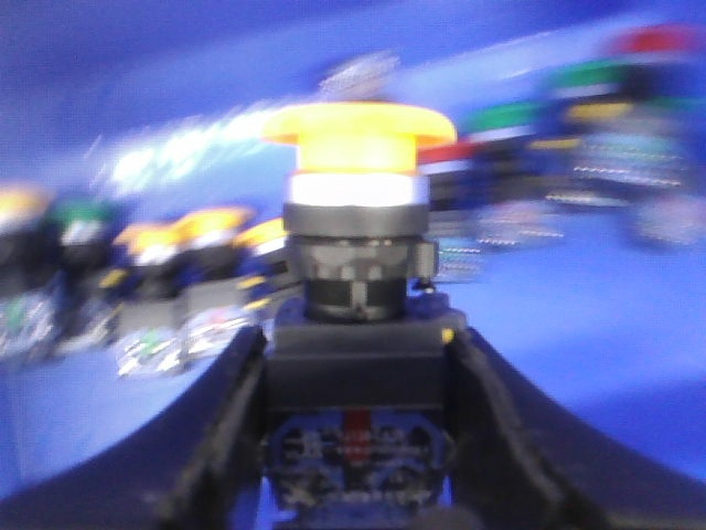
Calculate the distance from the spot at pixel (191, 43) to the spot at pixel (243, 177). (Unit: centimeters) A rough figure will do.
8 centimeters

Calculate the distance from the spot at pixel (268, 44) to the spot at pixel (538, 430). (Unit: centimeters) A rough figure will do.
31 centimeters

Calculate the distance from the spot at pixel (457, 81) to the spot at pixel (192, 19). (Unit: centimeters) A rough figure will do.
16 centimeters

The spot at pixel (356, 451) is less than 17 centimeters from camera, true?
Yep

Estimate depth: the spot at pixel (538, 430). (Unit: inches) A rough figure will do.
3 inches

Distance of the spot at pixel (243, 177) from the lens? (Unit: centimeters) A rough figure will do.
33 centimeters

